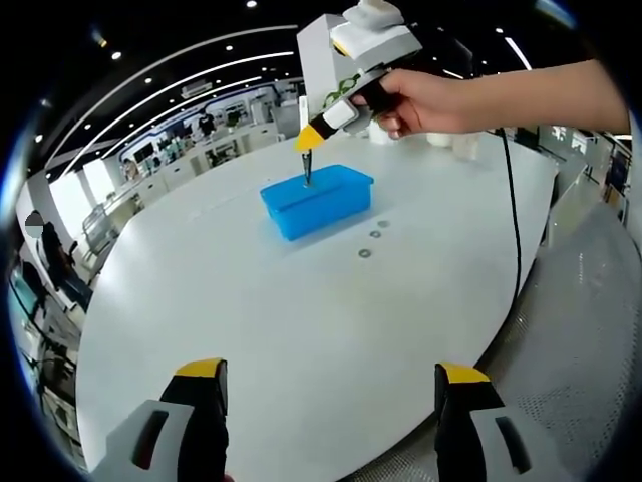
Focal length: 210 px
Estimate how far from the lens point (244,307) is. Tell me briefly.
Estimated at 9.5 inches.
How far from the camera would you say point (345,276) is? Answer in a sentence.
The camera is 10.2 inches from point (345,276).
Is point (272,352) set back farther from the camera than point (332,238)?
No
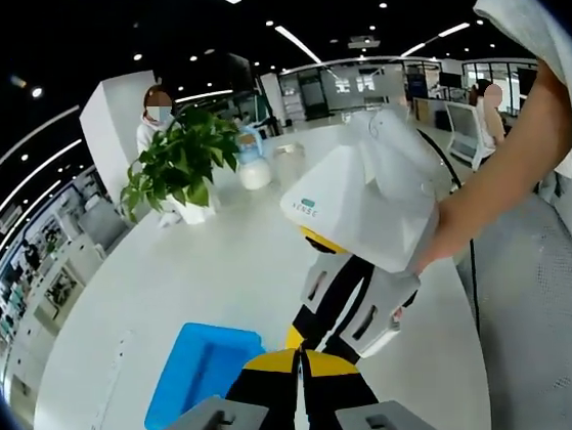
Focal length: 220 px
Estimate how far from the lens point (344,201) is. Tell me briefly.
Estimated at 3.5 inches.
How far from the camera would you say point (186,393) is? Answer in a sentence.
The camera is 7.7 inches from point (186,393).
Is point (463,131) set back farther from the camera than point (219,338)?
Yes
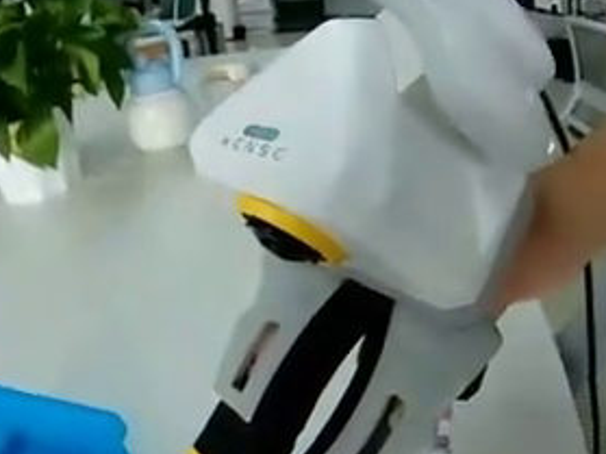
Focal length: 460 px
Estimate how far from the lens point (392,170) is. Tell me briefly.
Estimated at 3.2 inches.
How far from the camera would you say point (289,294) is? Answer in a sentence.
The camera is 6.2 inches from point (289,294).
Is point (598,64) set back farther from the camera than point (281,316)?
Yes
